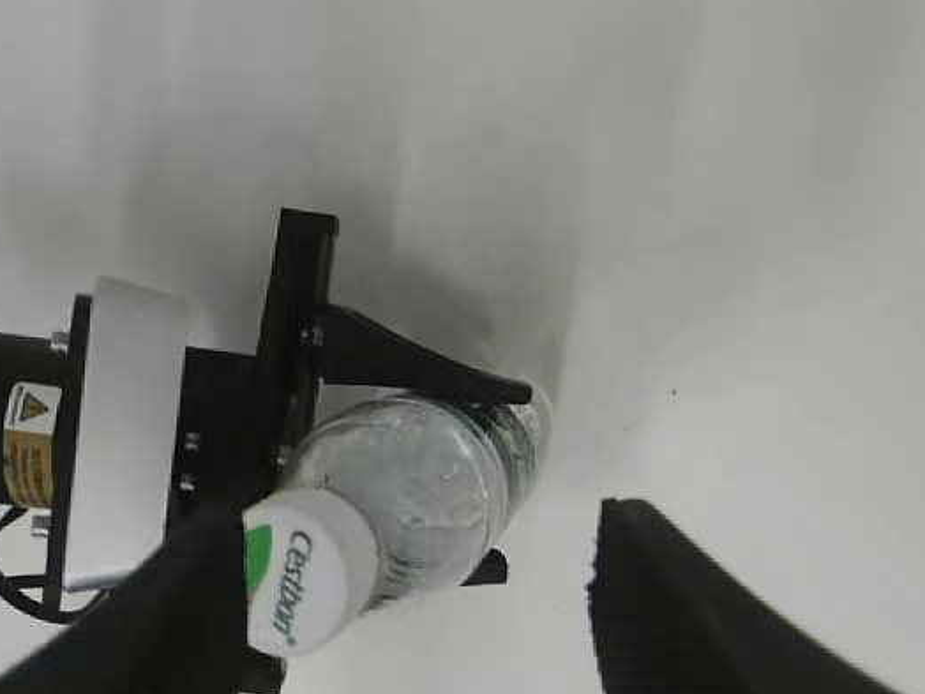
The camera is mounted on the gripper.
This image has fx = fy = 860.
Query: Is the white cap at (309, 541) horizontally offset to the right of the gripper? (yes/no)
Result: No.
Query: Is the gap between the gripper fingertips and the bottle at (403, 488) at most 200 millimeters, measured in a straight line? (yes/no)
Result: Yes.
